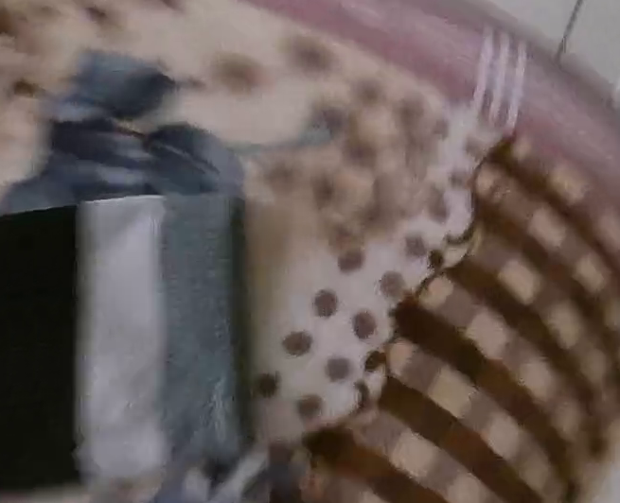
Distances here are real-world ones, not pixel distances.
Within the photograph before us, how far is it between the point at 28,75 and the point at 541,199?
0.23 meters

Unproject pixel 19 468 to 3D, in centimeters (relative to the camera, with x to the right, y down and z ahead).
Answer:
(-10.4, 7.6, 18.0)

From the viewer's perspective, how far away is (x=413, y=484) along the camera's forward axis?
19.3cm

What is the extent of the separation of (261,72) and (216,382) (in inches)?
5.18

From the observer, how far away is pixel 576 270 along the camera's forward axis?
0.22 metres

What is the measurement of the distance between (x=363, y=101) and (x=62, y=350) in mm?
156

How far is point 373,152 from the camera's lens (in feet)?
0.76

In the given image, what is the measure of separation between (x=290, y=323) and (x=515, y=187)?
4.46 inches

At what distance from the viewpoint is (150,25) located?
0.810 ft

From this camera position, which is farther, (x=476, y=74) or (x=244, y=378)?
(x=476, y=74)

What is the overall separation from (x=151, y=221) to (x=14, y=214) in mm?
54

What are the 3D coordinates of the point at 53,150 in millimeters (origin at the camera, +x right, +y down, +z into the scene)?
(-102, -46, 222)

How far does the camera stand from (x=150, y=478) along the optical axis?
18.5 centimetres

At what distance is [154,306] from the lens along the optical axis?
7.80 inches

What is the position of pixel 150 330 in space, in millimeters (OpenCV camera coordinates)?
(-55, 27, 196)

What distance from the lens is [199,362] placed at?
19.6 centimetres

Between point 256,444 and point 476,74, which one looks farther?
point 476,74

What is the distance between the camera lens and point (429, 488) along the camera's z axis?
0.19m

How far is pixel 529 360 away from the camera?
0.21 m

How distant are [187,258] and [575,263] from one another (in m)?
0.15
